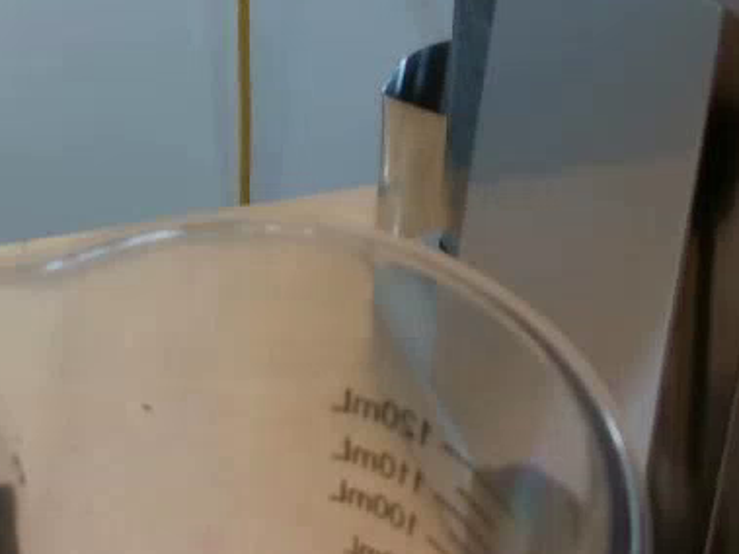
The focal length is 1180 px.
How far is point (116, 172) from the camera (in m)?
0.973
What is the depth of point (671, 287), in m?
0.244
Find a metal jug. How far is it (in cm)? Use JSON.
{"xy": [414, 153], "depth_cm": 45.1}
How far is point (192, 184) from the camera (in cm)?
99.5
